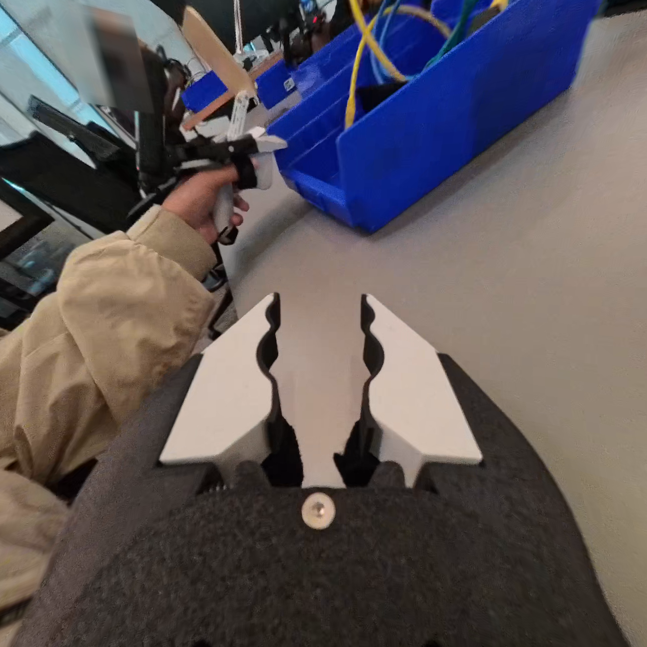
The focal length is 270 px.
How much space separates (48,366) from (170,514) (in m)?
0.31

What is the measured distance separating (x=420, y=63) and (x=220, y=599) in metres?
0.56

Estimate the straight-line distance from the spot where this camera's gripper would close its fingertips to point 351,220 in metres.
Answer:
0.15

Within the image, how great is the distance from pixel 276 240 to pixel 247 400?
34.3 centimetres

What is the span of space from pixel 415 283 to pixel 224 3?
12.530 feet

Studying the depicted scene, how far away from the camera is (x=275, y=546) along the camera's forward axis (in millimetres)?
45

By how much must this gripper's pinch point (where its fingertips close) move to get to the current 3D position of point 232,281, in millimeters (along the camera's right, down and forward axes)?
(-126, -43, 223)

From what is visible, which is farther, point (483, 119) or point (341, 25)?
point (341, 25)

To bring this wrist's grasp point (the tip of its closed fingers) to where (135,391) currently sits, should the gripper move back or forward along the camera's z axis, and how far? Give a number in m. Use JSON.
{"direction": "forward", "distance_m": 0.120}

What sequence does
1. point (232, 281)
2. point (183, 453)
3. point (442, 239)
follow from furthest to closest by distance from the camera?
point (232, 281) > point (442, 239) > point (183, 453)

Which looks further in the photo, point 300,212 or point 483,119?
point 300,212

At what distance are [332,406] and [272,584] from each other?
0.504 feet

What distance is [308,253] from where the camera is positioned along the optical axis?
1.074ft

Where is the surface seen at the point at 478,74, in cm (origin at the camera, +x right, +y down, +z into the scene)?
(13.1, -21.0, 23.0)

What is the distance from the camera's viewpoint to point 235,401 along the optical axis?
0.08 m

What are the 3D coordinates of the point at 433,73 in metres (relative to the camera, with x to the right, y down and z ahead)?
(0.085, -0.195, 0.211)

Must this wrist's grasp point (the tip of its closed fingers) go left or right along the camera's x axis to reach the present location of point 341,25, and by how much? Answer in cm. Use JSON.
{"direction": "right", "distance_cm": 5.5}

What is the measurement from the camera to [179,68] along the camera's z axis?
127.2 cm

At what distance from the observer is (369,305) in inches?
4.78

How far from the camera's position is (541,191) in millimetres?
222

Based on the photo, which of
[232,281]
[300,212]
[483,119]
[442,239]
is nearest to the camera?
[442,239]

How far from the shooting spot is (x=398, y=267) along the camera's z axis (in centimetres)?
24.5

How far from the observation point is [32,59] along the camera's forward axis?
3237 millimetres

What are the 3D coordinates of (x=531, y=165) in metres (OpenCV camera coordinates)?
(0.188, -0.143, 0.245)

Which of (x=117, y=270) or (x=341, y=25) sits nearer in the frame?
(x=117, y=270)

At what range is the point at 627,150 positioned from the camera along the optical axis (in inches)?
8.17

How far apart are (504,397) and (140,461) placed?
0.17m
